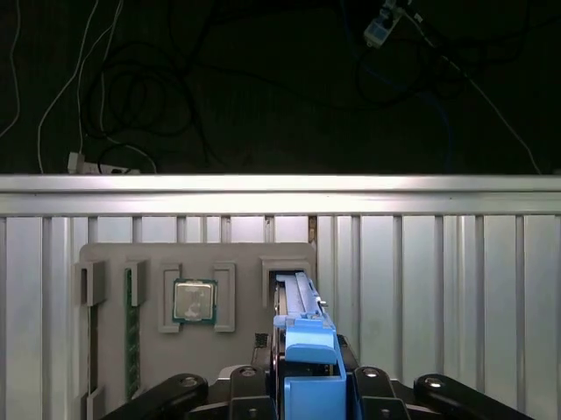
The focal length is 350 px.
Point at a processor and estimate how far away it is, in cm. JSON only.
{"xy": [194, 302], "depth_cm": 29.4}
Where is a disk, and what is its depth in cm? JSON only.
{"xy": [307, 351], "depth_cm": 12.2}
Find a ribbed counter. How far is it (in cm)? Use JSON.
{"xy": [438, 280], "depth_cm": 32.6}
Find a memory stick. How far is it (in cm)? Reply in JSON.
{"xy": [132, 336], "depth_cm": 28.9}
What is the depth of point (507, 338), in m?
0.33
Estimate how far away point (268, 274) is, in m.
0.28
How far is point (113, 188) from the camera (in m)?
0.31
